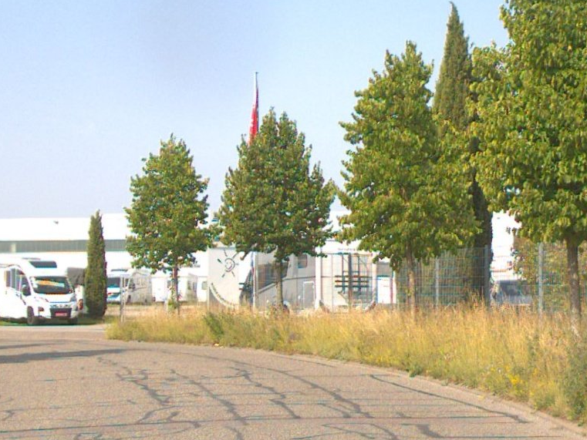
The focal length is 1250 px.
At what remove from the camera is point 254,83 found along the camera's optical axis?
1581 inches

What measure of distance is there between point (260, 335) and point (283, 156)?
4404 mm

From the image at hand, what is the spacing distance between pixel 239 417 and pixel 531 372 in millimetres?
4025

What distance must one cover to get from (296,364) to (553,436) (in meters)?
11.7

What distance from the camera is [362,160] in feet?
78.2

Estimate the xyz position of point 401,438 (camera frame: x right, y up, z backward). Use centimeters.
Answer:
(101, -195, -1155)

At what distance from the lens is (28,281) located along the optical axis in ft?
181

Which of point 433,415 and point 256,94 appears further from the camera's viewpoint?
point 256,94

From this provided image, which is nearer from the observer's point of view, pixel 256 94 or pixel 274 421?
pixel 274 421

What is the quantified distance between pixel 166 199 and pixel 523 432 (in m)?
26.3

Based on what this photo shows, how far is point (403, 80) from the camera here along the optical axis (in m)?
23.8

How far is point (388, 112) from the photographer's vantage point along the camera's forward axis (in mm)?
23534

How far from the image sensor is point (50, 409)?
608 inches

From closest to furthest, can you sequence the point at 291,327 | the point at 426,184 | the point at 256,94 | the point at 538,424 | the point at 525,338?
the point at 538,424
the point at 525,338
the point at 426,184
the point at 291,327
the point at 256,94

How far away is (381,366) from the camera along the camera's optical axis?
21.9m

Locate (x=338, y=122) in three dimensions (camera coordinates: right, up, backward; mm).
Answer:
(884, 1803, -24292)

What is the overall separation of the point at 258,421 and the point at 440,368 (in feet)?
20.9

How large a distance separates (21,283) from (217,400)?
4165cm

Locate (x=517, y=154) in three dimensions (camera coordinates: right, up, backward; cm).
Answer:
(277, 78, -1532)

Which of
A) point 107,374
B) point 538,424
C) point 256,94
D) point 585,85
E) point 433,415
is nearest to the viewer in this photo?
point 538,424

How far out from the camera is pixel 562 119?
1498 centimetres

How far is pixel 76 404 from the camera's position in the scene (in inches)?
627

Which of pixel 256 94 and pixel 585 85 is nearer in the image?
pixel 585 85
